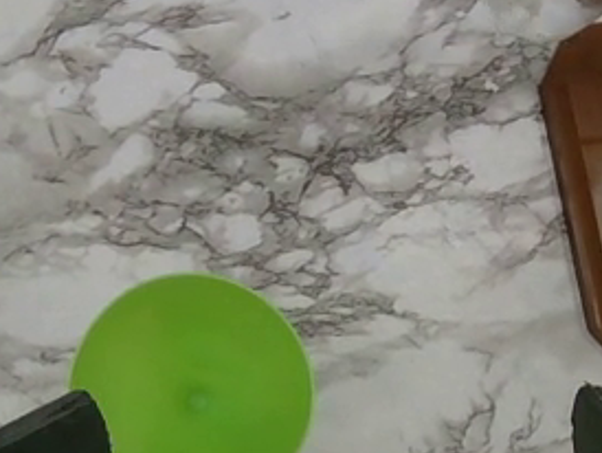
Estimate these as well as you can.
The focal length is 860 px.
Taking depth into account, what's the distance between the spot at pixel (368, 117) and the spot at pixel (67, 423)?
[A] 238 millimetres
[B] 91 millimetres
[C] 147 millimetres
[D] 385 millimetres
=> D
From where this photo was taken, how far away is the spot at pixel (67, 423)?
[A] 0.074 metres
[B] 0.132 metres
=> B
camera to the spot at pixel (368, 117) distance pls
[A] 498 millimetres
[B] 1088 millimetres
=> A
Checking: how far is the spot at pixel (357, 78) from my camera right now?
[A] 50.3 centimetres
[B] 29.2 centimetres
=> A
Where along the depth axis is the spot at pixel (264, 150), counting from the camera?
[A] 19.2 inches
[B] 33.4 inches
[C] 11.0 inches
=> A
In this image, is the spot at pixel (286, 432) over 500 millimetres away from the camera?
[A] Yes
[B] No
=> B
